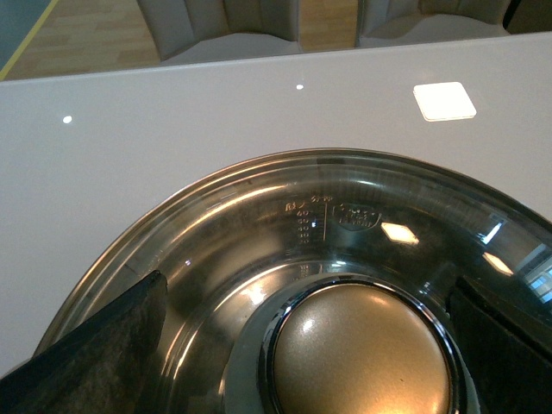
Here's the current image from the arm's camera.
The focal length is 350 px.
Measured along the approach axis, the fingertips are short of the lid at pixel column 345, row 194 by 10 cm.
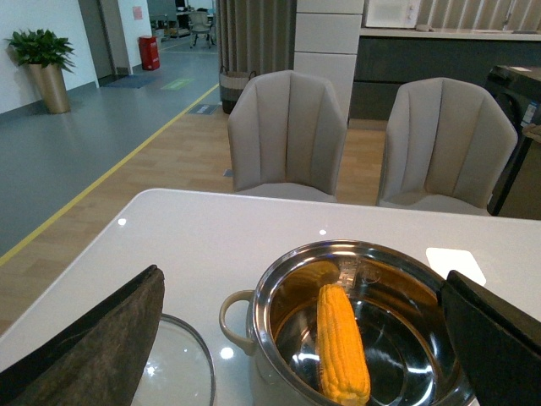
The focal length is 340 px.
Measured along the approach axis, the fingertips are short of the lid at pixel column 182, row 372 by 20 cm.
